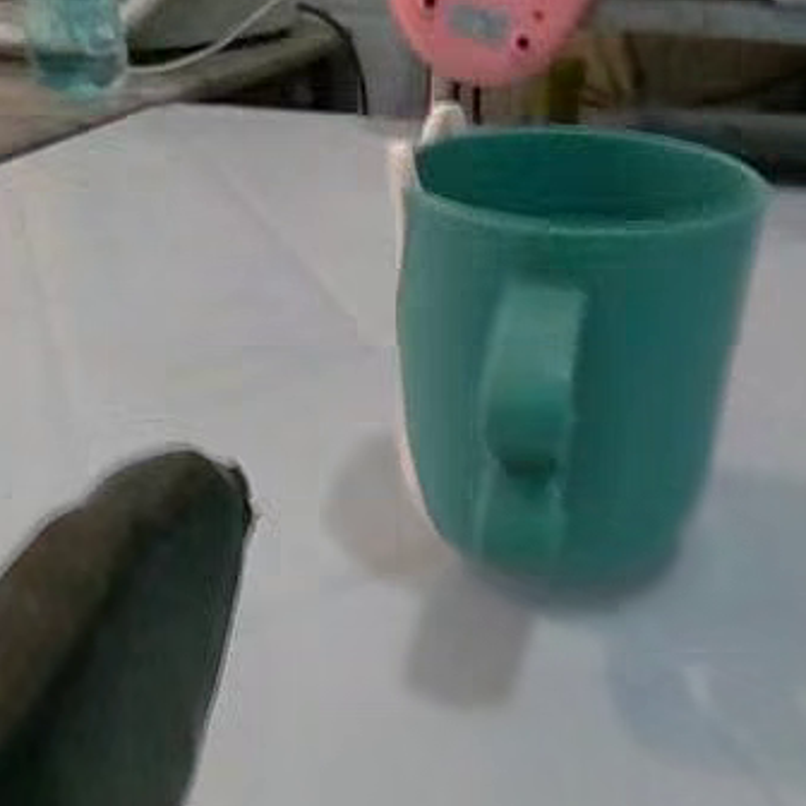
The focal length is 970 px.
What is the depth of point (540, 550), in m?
0.190
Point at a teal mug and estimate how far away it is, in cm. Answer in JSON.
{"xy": [576, 257], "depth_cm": 17.8}
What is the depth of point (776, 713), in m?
0.202
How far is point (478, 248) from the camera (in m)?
0.185
